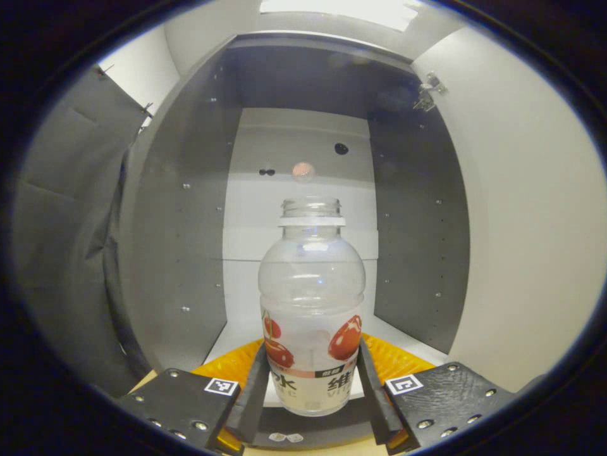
Estimate the distance between the camera and pixel (x=336, y=263). In inches, please. 3.9 in
Given pixel (x=159, y=291) and pixel (x=227, y=349), return the one closer to the camera. pixel (x=159, y=291)
Pixel (x=463, y=230) — depth? In inches, please. 8.7 in
Let me know the depth of pixel (x=306, y=178). In inches, please. 19.1 in
Which is the more faraway one, pixel (x=429, y=182) or pixel (x=346, y=368)? pixel (x=429, y=182)
